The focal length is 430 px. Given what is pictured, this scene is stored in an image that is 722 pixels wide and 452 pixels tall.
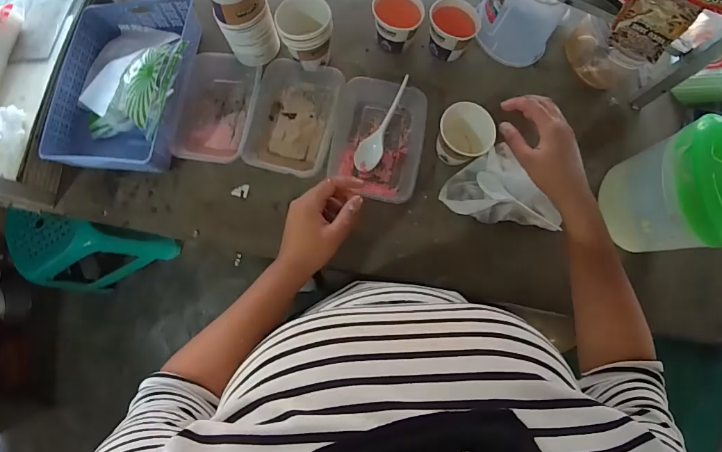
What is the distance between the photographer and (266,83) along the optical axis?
62.1 centimetres

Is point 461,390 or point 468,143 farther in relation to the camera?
point 468,143

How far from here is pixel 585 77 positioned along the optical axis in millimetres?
637

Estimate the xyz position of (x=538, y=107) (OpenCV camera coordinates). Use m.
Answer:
(0.211, -0.139, 0.458)

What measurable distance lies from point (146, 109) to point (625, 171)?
723 mm

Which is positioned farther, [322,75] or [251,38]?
[322,75]

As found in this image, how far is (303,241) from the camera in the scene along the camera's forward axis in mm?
484

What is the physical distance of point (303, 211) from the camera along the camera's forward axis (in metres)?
0.49

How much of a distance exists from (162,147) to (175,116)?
0.06 m

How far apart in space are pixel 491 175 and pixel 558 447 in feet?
1.52

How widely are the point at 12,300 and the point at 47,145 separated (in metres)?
1.38

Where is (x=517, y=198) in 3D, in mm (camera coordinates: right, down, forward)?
(238, -44, 615)

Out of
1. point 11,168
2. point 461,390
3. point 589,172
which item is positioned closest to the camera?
point 461,390

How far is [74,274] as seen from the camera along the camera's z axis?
1262mm

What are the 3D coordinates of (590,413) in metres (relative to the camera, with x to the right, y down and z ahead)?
(0.152, 0.111, 0.224)

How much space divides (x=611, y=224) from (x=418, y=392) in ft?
1.77

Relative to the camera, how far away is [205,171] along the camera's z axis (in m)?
0.61

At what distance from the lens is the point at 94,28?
0.58m

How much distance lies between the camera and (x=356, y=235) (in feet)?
2.00

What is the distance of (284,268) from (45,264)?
0.94 meters

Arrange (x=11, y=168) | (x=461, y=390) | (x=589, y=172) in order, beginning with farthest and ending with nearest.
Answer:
(x=589, y=172), (x=11, y=168), (x=461, y=390)

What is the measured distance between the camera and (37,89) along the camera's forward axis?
514 mm
